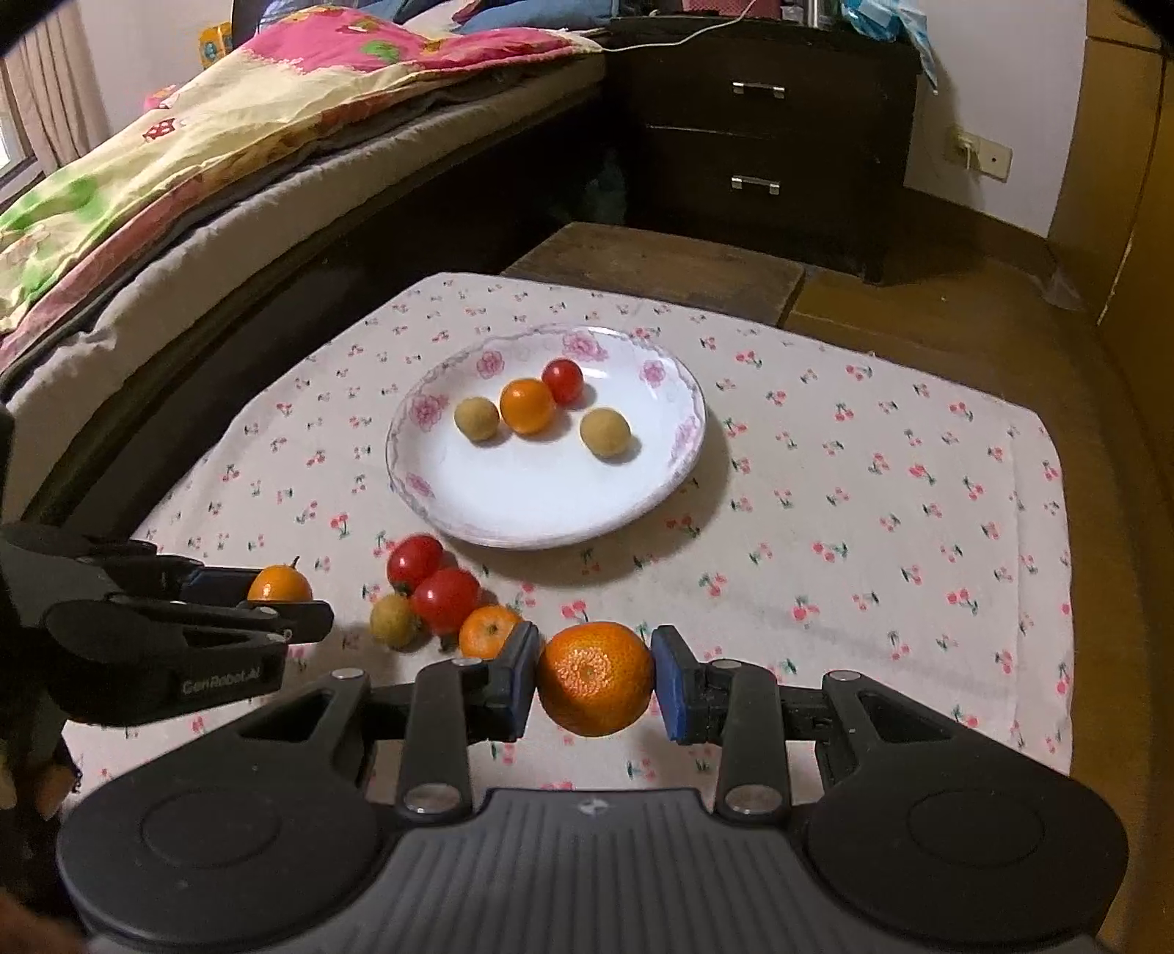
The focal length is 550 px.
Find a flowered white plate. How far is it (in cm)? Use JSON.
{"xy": [511, 492], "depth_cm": 30.7}
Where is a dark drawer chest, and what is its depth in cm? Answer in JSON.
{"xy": [760, 133], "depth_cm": 78.4}
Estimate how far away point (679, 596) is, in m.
0.264
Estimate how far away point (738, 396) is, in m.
0.351
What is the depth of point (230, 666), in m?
0.136
